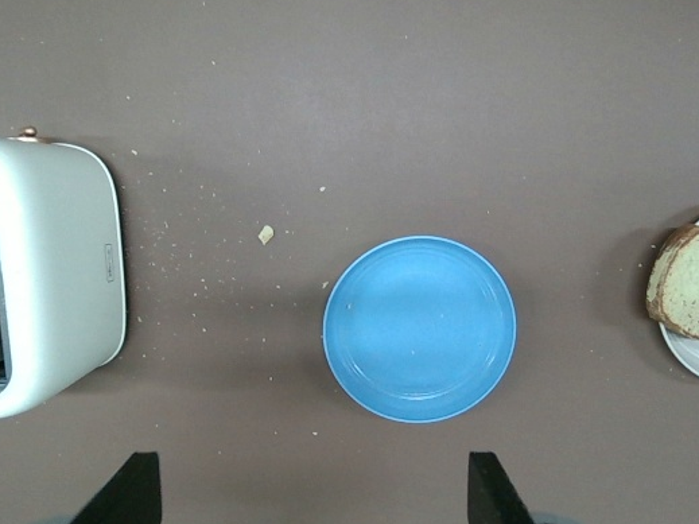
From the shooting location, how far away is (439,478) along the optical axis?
22.97 inches

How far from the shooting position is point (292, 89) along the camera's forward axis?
524 mm

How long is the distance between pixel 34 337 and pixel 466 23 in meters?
0.48

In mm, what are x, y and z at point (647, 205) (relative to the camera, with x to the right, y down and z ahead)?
(309, -59, 538)

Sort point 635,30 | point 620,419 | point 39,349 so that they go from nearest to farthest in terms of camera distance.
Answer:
point 39,349 → point 635,30 → point 620,419

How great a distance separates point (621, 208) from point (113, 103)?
53.1 cm

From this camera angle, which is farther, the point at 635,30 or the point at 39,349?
the point at 635,30

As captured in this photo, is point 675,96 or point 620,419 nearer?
point 675,96

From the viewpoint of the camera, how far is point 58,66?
52.2 cm

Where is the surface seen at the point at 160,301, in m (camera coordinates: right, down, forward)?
(-0.201, 0.042, 0.556)

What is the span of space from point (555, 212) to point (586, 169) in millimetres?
53

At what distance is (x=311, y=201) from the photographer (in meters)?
0.54

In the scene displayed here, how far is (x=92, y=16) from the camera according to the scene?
20.26 inches

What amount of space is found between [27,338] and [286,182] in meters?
0.27

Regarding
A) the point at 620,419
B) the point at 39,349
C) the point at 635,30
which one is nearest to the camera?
the point at 39,349

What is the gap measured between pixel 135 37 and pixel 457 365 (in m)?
0.47

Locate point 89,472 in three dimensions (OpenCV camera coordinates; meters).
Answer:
(-0.294, 0.238, 0.585)

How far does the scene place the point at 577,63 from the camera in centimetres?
51.8

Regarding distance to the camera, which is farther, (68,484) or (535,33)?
(68,484)

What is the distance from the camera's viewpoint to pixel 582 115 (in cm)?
52.5

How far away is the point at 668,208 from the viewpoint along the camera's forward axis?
538 mm

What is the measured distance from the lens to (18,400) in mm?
402

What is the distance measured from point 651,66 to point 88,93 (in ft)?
1.86
